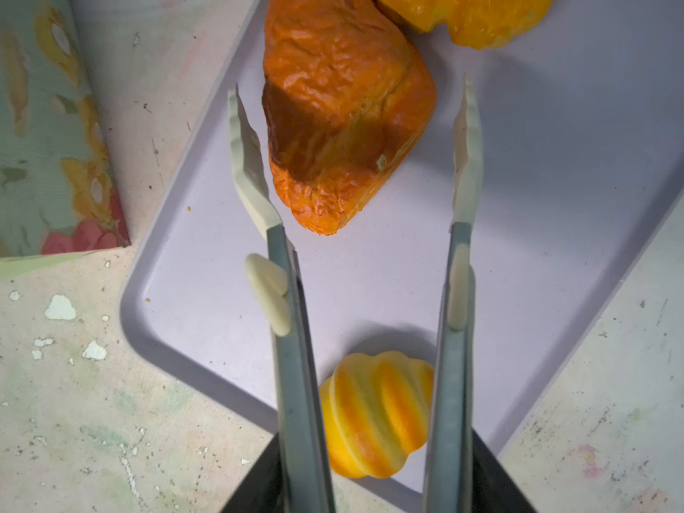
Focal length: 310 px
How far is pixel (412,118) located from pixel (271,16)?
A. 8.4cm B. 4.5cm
A.

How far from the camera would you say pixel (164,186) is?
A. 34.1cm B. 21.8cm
B.

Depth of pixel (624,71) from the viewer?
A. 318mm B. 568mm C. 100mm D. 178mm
D.

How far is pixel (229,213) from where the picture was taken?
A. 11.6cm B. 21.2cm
B.

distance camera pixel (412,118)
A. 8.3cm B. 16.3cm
B.

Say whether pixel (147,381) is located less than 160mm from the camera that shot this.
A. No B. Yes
A.

